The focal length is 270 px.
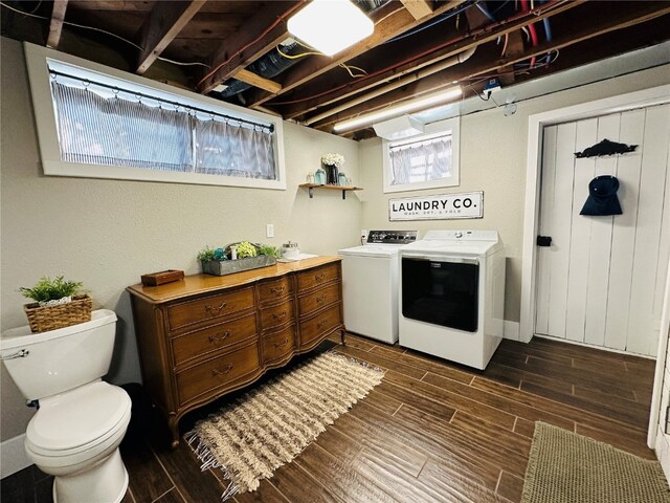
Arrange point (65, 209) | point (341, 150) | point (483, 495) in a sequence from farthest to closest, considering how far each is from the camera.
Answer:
point (341, 150), point (65, 209), point (483, 495)

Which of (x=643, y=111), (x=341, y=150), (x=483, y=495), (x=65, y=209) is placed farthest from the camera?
(x=341, y=150)

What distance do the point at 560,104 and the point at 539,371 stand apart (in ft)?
7.37

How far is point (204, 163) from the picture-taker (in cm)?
225

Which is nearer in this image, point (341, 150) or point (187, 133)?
point (187, 133)

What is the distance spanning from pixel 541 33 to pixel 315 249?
2521 millimetres

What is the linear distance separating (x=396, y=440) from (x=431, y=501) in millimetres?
355

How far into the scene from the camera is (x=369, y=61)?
207 centimetres

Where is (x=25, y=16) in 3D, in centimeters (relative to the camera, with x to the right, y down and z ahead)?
(-171, -130, 148)

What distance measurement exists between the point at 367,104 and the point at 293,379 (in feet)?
8.62

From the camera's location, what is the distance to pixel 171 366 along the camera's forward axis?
4.98 ft

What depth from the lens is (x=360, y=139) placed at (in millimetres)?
3611

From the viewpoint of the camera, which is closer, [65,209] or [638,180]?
[65,209]

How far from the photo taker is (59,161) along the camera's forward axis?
1547mm

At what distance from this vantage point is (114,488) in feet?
4.23

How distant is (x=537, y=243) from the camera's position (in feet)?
8.54

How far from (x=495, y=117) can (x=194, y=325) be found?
311 centimetres

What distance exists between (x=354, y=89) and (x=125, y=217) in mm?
1933

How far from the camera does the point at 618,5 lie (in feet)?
4.89

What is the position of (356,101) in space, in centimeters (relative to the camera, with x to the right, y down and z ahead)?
(19, -133, 238)

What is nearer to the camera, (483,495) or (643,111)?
(483,495)

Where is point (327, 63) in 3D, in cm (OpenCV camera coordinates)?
(-5, -124, 177)

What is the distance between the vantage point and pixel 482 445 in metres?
1.51
